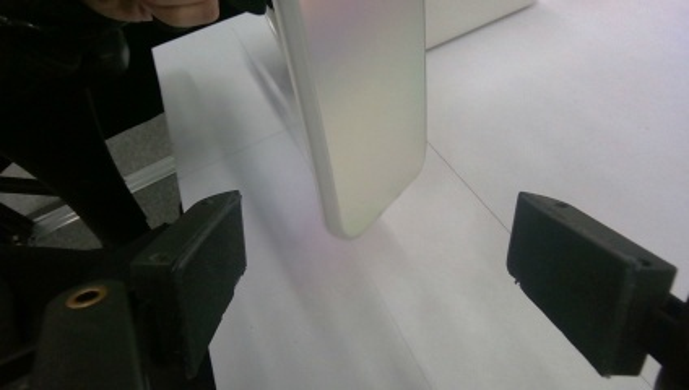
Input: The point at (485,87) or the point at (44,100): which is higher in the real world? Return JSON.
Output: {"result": "point at (44,100)"}
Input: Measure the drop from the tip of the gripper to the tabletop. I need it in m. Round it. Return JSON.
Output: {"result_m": 0.12}
